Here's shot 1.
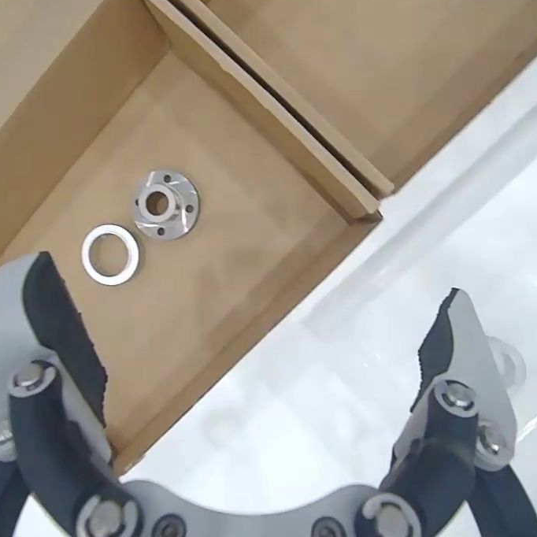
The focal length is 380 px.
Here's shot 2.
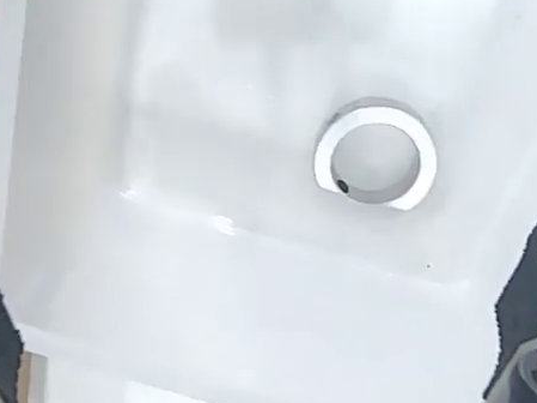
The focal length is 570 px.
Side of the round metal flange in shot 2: right.
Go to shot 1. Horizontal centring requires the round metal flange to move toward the right.
